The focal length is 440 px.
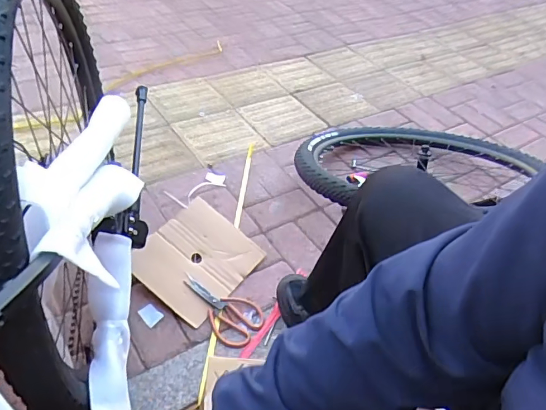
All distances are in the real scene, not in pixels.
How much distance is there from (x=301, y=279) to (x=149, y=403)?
0.369m

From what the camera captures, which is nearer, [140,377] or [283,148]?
[140,377]

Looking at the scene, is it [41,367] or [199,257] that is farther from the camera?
[199,257]

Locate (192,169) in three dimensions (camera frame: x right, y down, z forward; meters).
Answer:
(-0.232, -0.102, 1.276)

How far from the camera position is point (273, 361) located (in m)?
0.424

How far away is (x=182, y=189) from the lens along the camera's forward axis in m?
1.216

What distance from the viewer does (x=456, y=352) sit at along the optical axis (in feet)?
1.092

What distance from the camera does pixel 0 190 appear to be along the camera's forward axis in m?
0.386

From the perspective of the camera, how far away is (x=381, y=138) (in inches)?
55.35

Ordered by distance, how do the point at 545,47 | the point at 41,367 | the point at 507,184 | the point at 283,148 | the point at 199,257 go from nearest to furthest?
the point at 41,367 → the point at 199,257 → the point at 507,184 → the point at 283,148 → the point at 545,47

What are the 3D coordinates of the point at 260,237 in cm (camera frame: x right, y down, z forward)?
(-3.2, 8.3, 113.0)

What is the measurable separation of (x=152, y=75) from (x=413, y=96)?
966 millimetres

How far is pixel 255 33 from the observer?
1.896 meters

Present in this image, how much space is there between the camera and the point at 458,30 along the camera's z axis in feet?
6.921

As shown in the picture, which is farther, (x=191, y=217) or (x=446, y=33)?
(x=446, y=33)

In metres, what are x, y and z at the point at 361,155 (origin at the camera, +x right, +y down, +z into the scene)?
(0.267, -0.151, 1.340)

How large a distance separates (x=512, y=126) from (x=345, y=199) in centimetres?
97.7

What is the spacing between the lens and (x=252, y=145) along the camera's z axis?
1.380 metres

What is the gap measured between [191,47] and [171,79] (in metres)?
0.235

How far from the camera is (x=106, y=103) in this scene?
2.217 ft

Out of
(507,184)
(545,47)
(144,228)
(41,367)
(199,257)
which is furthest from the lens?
(545,47)

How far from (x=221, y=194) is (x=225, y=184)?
1.71 inches

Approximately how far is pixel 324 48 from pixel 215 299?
1.294 m
